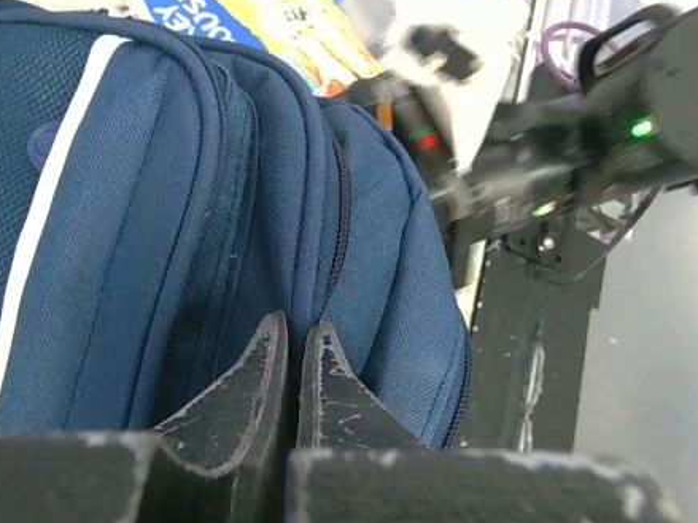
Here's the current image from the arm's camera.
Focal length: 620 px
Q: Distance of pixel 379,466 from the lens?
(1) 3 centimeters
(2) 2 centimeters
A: 1
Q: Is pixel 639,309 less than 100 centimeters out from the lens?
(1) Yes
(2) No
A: 1
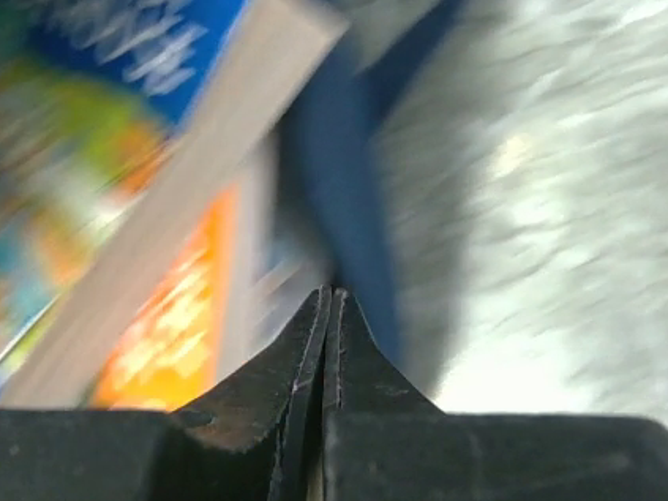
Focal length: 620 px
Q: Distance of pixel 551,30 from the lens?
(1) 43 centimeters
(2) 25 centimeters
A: 2
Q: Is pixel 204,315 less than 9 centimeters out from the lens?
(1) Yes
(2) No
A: 2
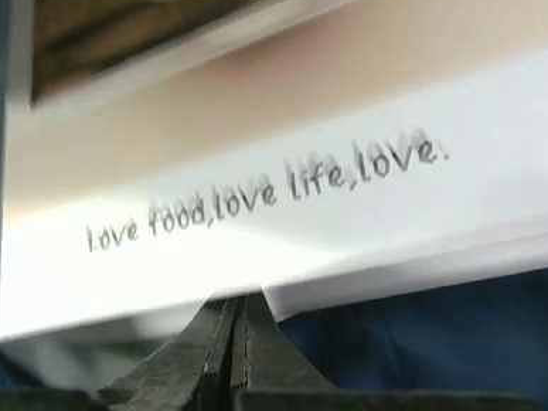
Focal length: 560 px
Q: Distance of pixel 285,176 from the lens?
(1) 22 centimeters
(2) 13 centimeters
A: 2
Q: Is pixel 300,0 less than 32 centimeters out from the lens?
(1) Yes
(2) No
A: 1
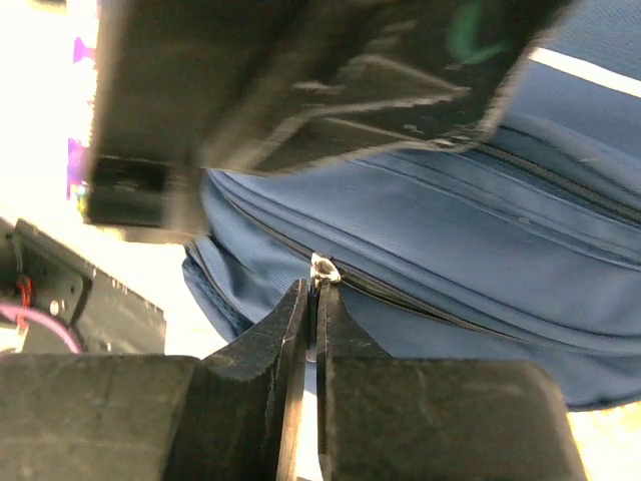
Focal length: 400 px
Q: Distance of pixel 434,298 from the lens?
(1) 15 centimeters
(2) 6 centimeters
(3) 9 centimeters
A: 1
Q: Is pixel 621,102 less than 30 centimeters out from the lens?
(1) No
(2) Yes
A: 2
